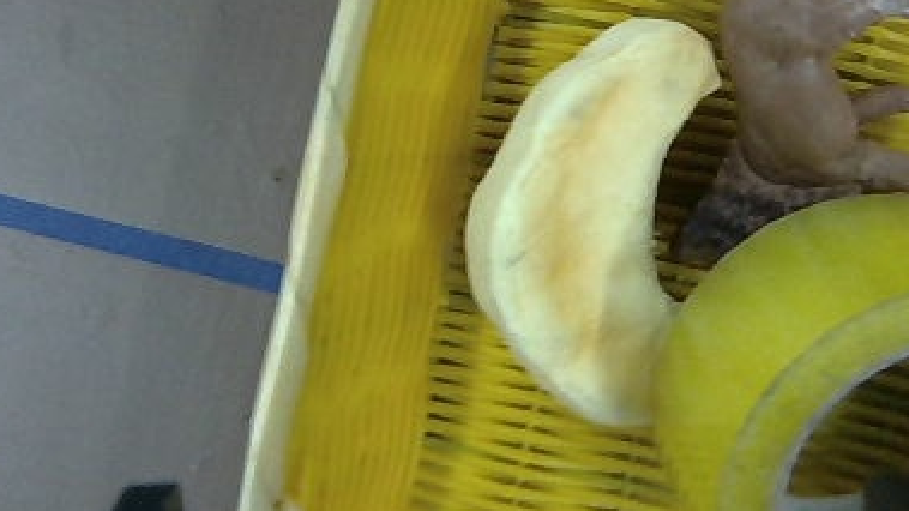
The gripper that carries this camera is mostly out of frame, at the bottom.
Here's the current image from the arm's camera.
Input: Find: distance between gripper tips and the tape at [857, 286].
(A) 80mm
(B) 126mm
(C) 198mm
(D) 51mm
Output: (B) 126mm
